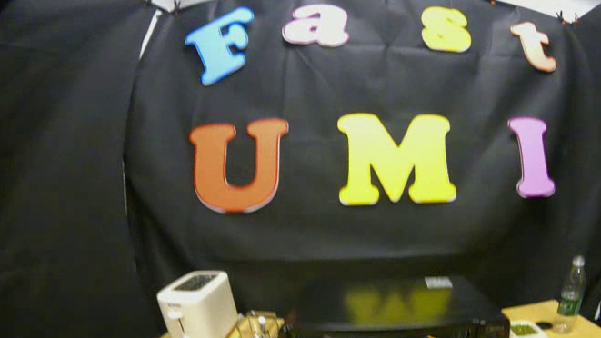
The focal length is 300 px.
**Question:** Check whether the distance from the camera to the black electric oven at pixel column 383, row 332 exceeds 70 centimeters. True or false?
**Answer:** False.

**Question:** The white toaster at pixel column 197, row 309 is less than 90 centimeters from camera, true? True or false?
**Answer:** True.

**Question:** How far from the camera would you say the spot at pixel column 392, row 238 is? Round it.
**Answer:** 69 centimeters.

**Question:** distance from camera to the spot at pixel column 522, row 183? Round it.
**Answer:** 65 centimeters.

